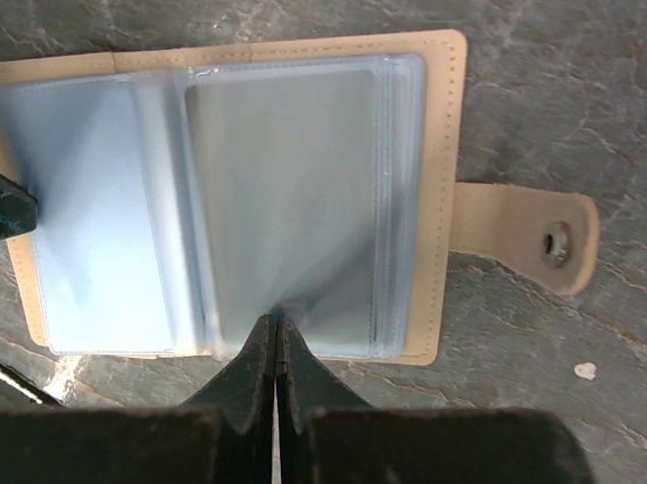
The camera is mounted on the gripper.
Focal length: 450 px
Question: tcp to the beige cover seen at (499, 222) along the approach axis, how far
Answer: 1.0 centimetres

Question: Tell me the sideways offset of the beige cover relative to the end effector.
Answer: right 6.5 centimetres

